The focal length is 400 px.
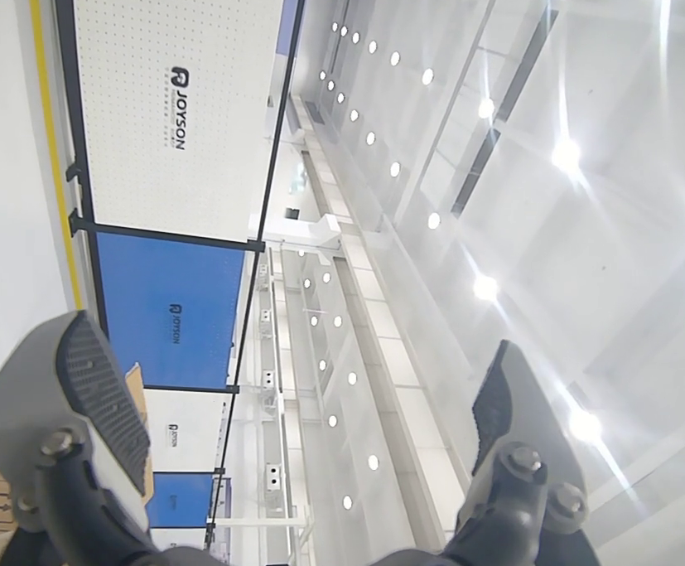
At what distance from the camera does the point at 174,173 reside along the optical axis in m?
2.231

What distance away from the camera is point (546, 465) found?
83mm

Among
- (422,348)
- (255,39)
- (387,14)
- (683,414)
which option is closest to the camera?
(255,39)

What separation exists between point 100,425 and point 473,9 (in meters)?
7.535

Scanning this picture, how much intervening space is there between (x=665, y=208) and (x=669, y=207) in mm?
34

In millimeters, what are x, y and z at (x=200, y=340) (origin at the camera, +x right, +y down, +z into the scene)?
(-1081, 432, 2909)

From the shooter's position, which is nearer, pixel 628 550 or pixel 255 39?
pixel 255 39

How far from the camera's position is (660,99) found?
400.7cm

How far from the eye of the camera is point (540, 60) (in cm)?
518.1

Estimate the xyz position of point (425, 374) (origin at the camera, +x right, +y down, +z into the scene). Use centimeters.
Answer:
(130.5, 144.2, 632.1)

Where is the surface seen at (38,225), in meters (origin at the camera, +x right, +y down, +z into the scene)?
(-1.509, -0.297, 1.814)

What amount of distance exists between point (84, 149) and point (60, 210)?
35.6 cm

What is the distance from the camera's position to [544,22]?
5266 millimetres

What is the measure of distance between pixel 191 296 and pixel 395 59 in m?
6.924

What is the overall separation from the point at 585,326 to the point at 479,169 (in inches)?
108.02

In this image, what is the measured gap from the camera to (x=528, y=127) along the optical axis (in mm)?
5259

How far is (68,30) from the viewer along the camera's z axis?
1.748m

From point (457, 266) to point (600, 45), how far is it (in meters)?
2.973

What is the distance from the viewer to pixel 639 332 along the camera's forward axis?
4.043 m

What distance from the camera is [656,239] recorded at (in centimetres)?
398.4

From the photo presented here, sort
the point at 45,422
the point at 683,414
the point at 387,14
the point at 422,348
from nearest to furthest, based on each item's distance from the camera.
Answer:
the point at 45,422 → the point at 683,414 → the point at 422,348 → the point at 387,14

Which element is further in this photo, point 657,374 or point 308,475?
point 308,475
